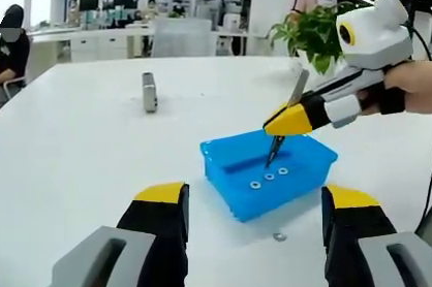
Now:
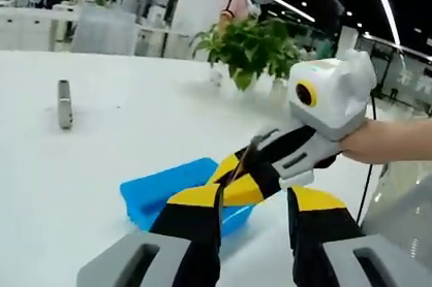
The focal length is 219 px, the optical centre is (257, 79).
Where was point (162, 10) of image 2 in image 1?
[237, 17]
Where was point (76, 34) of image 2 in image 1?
[154, 47]
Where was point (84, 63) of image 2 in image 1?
[166, 64]
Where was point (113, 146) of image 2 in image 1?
[197, 123]
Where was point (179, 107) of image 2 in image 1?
[261, 93]
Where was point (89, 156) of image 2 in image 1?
[173, 131]
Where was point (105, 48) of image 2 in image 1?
[185, 53]
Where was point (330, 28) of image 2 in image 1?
hidden
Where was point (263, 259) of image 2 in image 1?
hidden
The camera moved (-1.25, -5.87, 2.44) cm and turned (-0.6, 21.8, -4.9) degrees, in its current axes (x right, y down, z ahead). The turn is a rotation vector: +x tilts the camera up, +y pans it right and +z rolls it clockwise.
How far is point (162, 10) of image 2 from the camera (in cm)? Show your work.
Match in image 1: (237, 17)
Lens distortion: too large to triangulate
Depth by eye ≈ 319.9 cm
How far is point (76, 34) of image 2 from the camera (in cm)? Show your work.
Match in image 1: (154, 47)
Lens distortion: too large to triangulate
Depth by eye ≈ 108.1 cm
